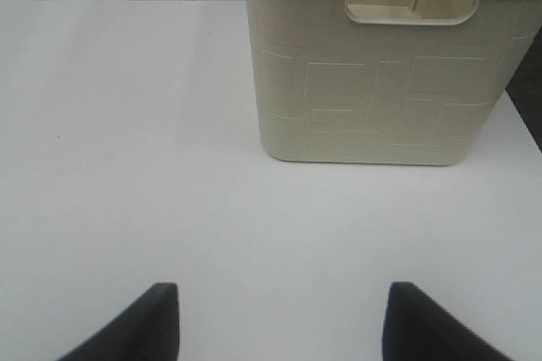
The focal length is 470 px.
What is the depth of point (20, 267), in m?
0.40
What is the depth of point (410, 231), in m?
0.44
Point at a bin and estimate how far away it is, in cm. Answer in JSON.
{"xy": [394, 90], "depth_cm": 40.5}
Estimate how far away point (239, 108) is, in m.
0.54
